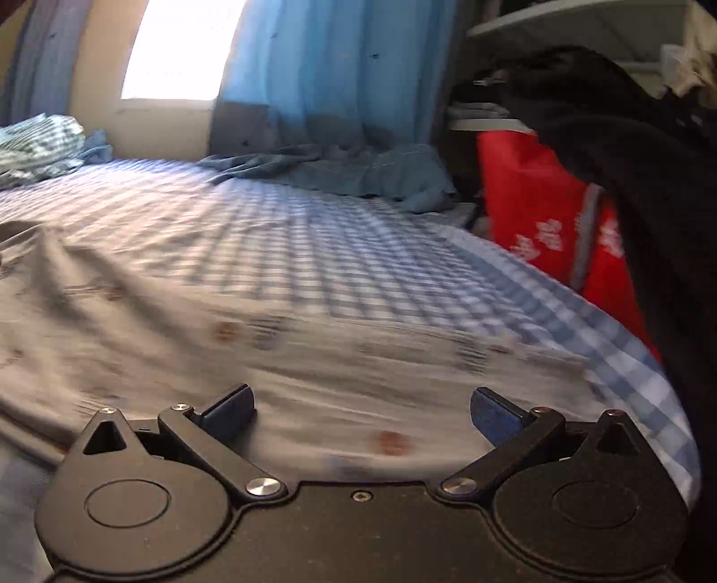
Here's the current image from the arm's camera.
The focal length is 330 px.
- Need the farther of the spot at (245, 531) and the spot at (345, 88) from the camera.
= spot at (345, 88)
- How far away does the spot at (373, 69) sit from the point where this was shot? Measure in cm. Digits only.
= 121.1
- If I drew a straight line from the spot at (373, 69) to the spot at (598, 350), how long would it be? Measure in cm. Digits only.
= 145.2
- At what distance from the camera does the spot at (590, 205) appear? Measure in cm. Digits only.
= 34.9
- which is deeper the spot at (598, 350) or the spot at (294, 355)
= spot at (598, 350)
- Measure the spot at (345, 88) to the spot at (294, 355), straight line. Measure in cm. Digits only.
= 139.1
